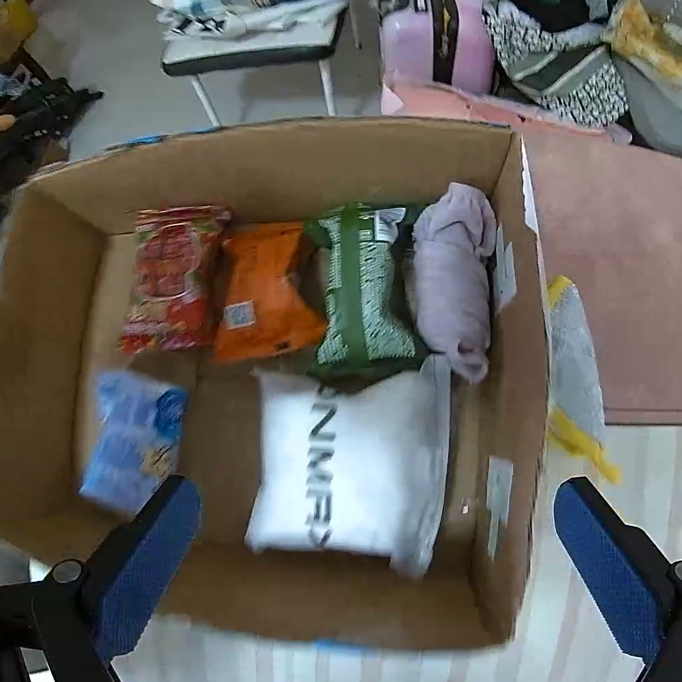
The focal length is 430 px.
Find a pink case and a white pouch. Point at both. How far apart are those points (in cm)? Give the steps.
Pink case: at (434, 36), depth ~ 62.4 cm
White pouch: at (353, 467), depth ~ 23.1 cm
Difference in the image plane ~ 66.9 cm
Depth difference = 62.4 - 23.1 = 39.3 cm
Total distance = sqrt(difference in the image plane**2 + depth difference**2) = sqrt(66.9**2 + 39.3**2) = 77.6 cm
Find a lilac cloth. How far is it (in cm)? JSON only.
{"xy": [454, 232], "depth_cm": 23.6}
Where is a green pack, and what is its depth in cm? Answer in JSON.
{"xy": [365, 238], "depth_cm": 26.0}
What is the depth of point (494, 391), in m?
0.235
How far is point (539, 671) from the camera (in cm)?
22.1
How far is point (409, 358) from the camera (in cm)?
25.6
